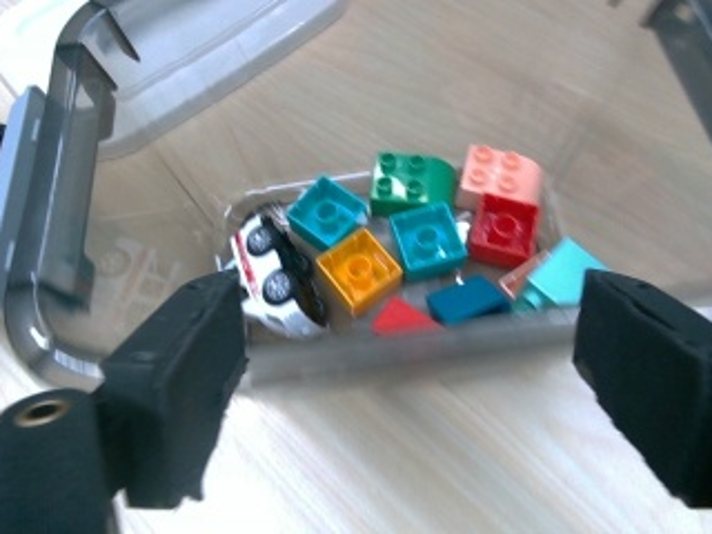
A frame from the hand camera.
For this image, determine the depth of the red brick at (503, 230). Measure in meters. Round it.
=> Maybe 0.26 m.
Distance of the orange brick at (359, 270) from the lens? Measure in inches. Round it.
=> I'd estimate 10 in.
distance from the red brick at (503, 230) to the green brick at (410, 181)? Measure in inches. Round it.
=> It's about 2 in.
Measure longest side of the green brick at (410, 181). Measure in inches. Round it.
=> Somewhere around 2 in.
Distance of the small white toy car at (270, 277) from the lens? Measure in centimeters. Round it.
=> Somewhere near 22 cm.
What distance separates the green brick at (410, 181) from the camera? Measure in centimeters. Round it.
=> 27 cm from the camera.
